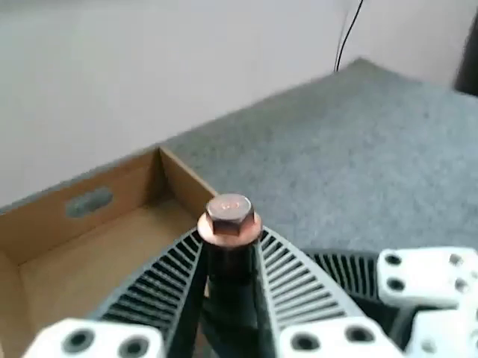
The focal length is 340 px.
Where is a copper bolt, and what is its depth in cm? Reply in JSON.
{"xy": [229, 224], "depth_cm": 10.8}
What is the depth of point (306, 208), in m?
0.362
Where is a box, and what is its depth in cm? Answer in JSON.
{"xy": [65, 256], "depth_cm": 34.1}
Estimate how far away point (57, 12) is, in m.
0.353
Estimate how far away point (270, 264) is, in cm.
10.1
